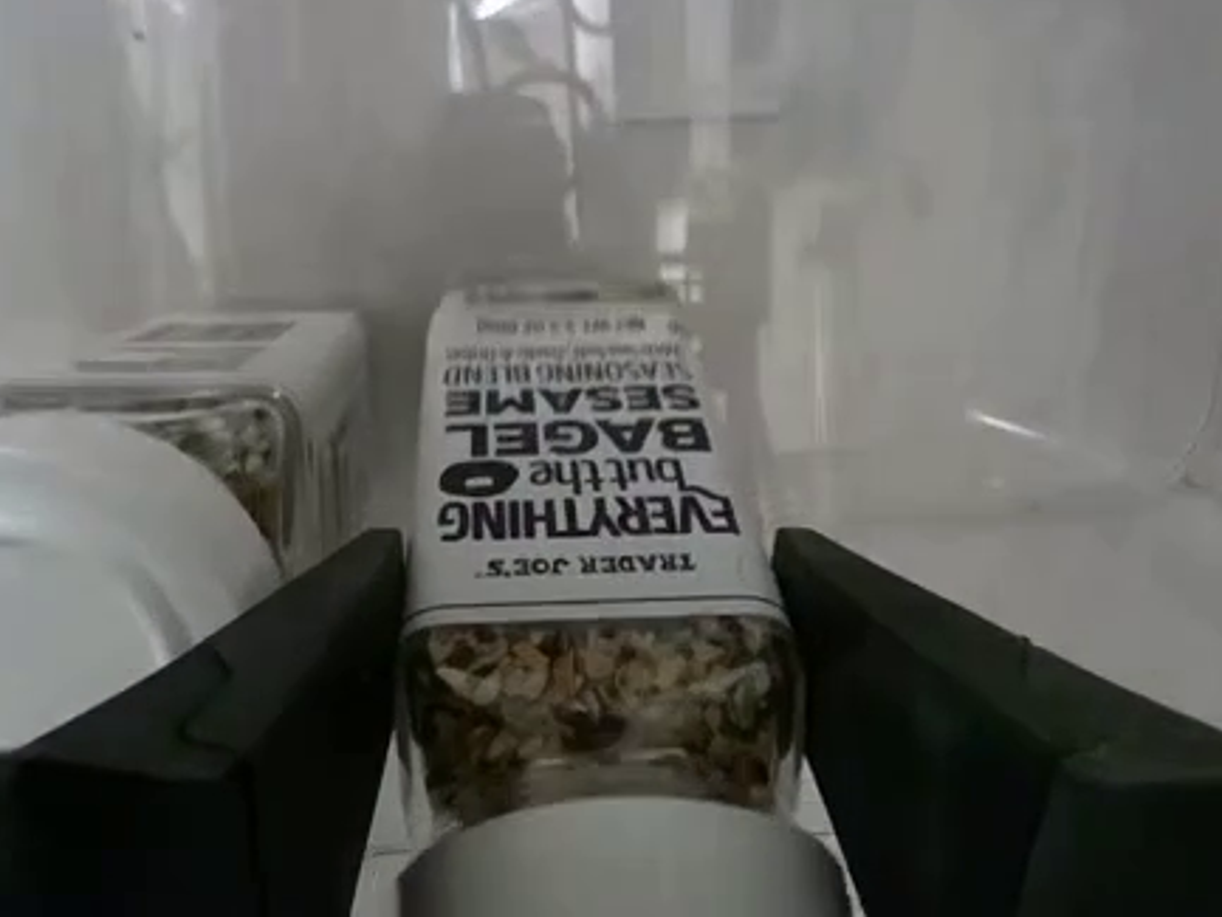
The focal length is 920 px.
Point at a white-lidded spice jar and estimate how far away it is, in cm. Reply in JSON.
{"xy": [599, 650], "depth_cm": 8.3}
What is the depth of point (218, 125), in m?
0.179
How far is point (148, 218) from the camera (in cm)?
18.3
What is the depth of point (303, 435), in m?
0.117
